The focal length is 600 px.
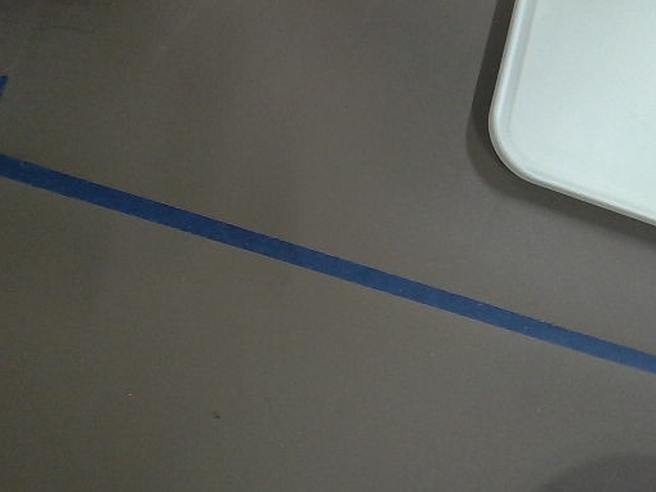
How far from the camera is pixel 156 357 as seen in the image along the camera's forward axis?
279 mm

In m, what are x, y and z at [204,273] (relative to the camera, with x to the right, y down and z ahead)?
(-0.059, 0.013, 0.289)

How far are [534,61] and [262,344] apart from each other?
0.713ft

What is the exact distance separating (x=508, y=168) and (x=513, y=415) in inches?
5.11

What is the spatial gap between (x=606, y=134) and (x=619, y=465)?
18.0 cm

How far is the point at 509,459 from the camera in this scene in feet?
0.976

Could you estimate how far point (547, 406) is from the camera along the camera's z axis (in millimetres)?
305

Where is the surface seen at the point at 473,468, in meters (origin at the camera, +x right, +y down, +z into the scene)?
(0.072, 0.110, 0.294)

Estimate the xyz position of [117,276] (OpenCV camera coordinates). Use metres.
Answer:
(-0.097, 0.014, 0.283)

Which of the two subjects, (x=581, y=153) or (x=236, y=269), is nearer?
(x=236, y=269)

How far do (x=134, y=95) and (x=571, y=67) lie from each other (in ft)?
0.787

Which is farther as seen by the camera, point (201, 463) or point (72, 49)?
point (72, 49)

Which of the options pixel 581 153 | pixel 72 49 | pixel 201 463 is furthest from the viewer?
pixel 581 153

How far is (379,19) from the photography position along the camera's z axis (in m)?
0.325

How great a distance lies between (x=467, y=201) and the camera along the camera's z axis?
0.316m

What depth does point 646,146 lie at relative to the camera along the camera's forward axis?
337 millimetres

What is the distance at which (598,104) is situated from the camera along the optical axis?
0.336 m

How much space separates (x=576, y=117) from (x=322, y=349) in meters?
0.193

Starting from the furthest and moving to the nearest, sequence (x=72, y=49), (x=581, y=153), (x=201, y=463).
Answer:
(x=581, y=153) → (x=72, y=49) → (x=201, y=463)

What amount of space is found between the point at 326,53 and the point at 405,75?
44mm

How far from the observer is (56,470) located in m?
0.266

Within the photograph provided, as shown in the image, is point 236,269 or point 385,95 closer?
point 236,269

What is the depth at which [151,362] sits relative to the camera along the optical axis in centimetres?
27.9
